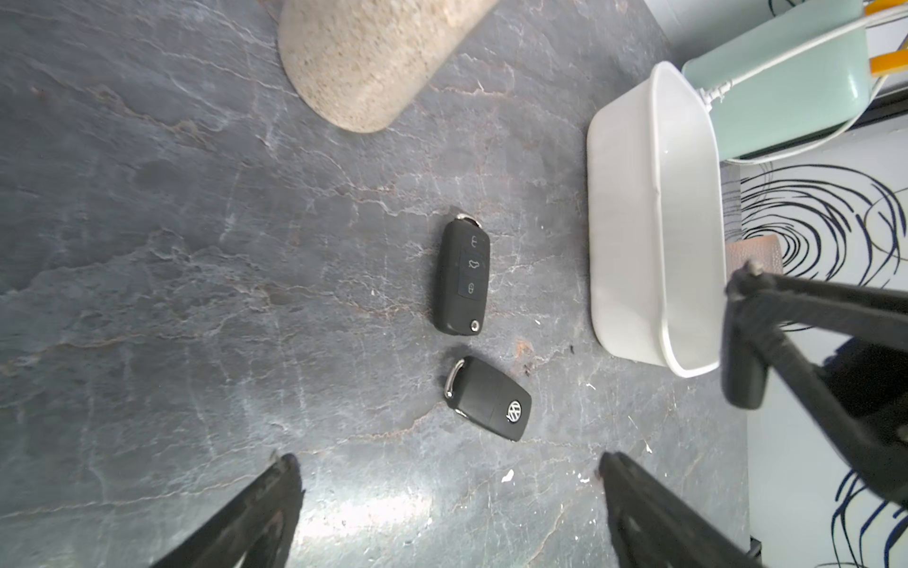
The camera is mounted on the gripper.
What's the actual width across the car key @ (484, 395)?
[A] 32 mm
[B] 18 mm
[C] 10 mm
A
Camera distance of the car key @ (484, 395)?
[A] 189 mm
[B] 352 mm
A
